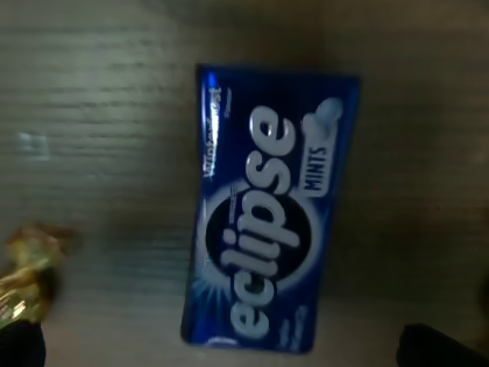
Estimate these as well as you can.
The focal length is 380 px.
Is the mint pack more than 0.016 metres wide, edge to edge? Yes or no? Yes
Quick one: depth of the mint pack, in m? 0.090 metres
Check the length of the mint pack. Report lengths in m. 0.068 metres
